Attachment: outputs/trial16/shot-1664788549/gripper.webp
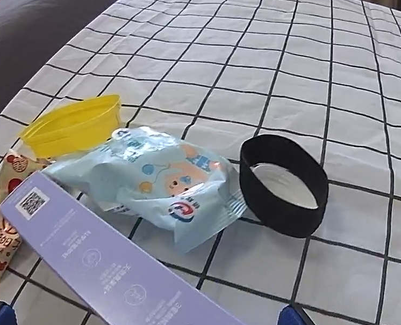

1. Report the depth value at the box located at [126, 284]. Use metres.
0.110 m.
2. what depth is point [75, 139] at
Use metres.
That's 0.197 m.
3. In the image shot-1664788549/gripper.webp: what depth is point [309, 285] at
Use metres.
The depth is 0.150 m.
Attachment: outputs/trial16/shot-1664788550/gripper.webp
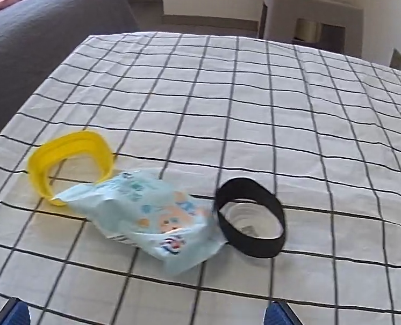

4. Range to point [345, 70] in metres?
The depth is 0.469 m.
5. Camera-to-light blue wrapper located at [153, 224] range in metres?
The camera is 0.196 m from the light blue wrapper located at [153, 224].
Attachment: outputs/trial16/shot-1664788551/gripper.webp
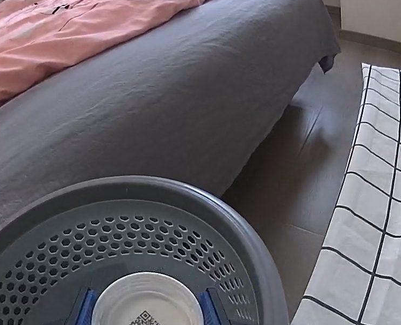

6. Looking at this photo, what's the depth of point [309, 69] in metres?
Point [309, 69] sits about 0.917 m away.
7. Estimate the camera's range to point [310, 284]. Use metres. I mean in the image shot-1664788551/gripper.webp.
It's 0.192 m away.
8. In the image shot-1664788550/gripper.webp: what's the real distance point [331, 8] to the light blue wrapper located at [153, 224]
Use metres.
My estimate is 0.873 m.
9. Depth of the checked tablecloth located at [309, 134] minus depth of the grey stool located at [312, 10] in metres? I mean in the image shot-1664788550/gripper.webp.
Roughly -0.492 m.
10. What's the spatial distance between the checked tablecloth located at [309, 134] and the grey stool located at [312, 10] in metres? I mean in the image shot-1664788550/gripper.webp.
Close to 0.668 m.
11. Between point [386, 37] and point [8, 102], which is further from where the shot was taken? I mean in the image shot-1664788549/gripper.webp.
My answer is point [8, 102].
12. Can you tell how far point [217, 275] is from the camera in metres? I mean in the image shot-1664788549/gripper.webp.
0.159 m, roughly.
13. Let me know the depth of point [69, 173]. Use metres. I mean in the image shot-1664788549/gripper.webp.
The camera is 0.157 m from point [69, 173].
